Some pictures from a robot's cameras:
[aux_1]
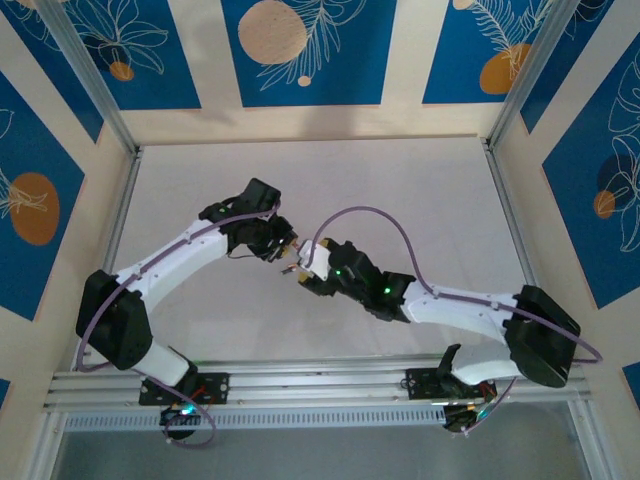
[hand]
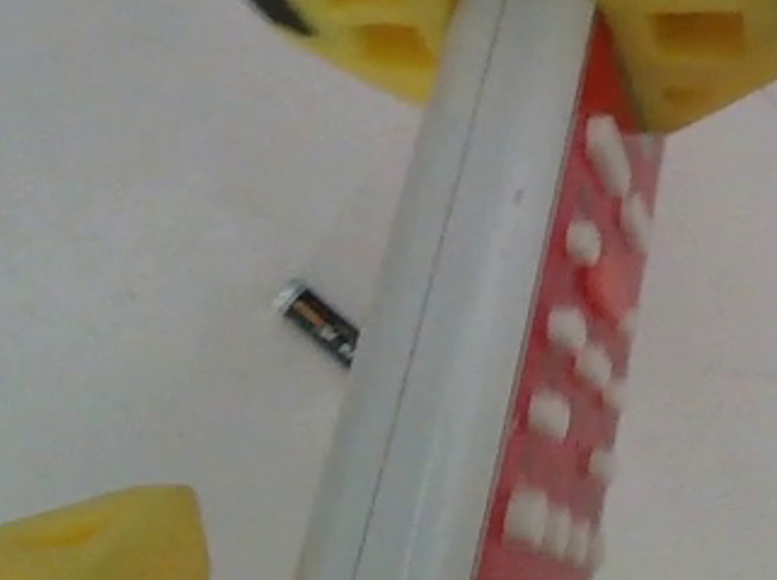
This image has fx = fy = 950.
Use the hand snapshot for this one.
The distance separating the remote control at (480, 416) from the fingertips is two centimetres.
